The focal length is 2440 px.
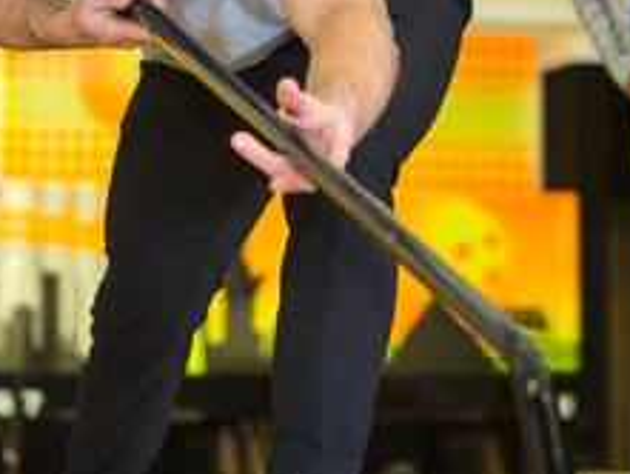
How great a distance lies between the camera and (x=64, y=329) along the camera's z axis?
10404 millimetres

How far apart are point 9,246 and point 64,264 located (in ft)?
0.80

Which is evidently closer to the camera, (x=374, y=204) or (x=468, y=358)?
(x=374, y=204)

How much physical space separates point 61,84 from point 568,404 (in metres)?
2.69

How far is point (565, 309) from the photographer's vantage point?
11008mm

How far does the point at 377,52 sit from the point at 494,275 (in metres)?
8.83

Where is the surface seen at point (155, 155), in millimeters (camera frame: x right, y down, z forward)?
(-169, -86, 2592)

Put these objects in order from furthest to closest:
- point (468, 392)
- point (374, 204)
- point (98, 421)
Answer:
point (468, 392) > point (98, 421) > point (374, 204)

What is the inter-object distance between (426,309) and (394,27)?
8.18 metres

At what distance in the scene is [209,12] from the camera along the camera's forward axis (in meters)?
2.50

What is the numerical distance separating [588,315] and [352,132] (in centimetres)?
915

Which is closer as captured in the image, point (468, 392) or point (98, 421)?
point (98, 421)

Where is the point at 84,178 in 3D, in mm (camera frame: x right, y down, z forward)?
(-1020, -259, 10806)

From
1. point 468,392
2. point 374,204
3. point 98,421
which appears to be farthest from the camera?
point 468,392

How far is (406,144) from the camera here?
243 centimetres

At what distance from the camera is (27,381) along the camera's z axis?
1025cm

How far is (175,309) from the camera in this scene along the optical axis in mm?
2573

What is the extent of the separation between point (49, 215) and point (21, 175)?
12.9 inches

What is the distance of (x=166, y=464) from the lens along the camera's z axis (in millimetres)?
10454

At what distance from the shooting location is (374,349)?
2.32m

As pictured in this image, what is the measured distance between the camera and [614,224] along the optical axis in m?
11.1

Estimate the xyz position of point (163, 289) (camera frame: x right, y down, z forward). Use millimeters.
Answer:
(-158, 55, 2566)
